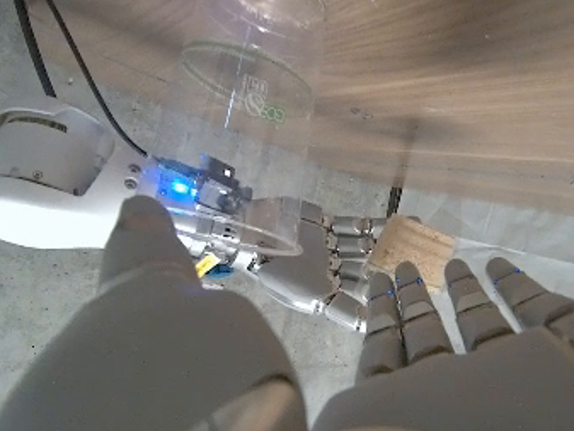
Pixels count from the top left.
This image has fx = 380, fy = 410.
<question>Give the range difference of the spot at (67, 143) relative to the empty cup at (254, 96). Use centimetres.</question>
<answer>Around 9.8 centimetres, I think.</answer>
<question>The spot at (24, 48) — depth in centimetres?</question>
<answer>71.1 centimetres from the camera.</answer>
<question>Estimate how far from the lens the spot at (430, 123) is. Use centimetres.</question>
<answer>34.9 centimetres.</answer>
<question>What's the camera's distance to the spot at (51, 334) in centimetres?</question>
<answer>Roughly 76.2 centimetres from the viewpoint.</answer>
